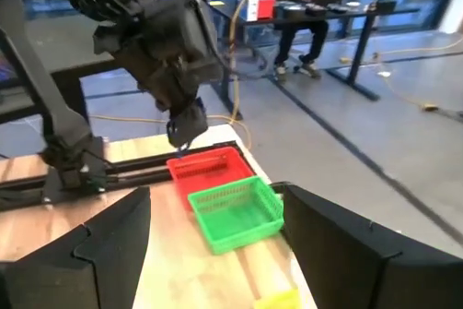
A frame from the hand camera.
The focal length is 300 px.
Which way is the yellow bin at pixel (289, 296) from the hand, and how far along each of the hand's axes?
right by 4.6 in, down by 10.7 in and forward by 7.9 in
